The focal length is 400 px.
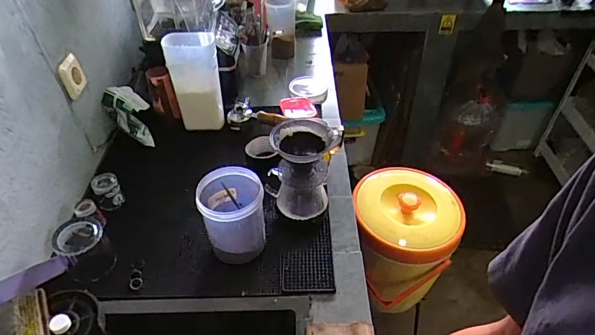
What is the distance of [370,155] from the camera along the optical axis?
7.080ft

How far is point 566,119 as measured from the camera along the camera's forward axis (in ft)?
6.76

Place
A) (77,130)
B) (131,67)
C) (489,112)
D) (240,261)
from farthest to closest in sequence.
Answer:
(489,112), (131,67), (77,130), (240,261)

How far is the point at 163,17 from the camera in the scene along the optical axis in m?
1.03

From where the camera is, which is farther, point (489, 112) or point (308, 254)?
point (489, 112)

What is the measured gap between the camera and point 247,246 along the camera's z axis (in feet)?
2.48

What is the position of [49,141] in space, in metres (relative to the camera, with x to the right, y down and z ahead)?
(-0.481, -0.051, 0.780)

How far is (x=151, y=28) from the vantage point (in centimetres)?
109.8

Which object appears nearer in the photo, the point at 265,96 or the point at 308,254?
the point at 308,254

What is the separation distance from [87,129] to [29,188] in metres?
0.22

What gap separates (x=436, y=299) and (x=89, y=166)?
139.5cm

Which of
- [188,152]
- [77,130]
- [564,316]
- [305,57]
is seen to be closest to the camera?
[564,316]

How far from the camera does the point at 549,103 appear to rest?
82.61 inches

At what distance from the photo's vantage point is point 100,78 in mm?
958

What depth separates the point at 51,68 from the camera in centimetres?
78.1

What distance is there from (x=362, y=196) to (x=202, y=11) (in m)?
0.63

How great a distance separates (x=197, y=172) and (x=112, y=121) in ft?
0.82

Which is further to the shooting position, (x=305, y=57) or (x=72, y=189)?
(x=305, y=57)

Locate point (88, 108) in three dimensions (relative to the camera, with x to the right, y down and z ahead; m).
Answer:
(-0.473, -0.133, 0.909)

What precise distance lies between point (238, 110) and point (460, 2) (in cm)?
115.5

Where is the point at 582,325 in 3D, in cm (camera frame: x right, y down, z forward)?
(19.6, 10.9, 27.7)

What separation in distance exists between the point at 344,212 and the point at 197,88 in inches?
17.93

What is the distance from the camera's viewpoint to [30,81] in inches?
28.35
